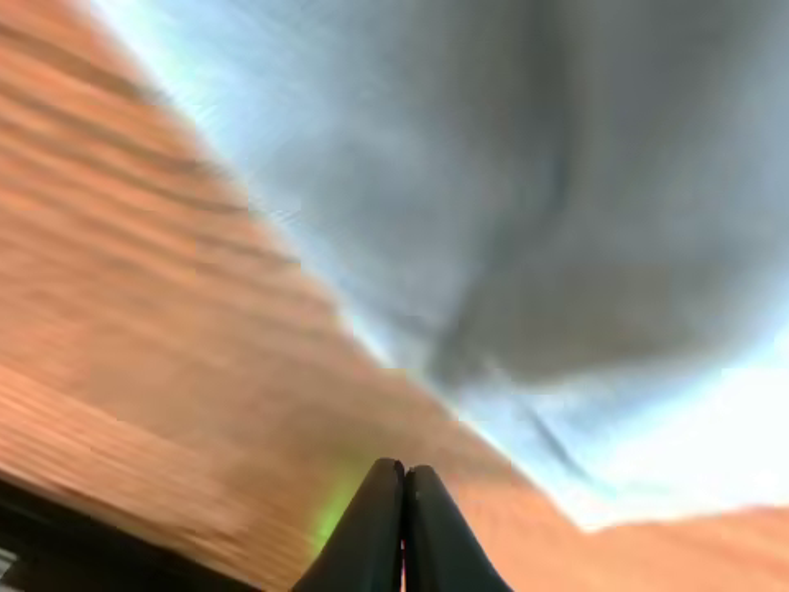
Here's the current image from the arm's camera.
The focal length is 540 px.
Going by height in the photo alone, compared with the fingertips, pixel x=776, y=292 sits higher.
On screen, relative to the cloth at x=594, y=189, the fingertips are lower.
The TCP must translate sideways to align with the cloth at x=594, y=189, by 26 millimetres right.
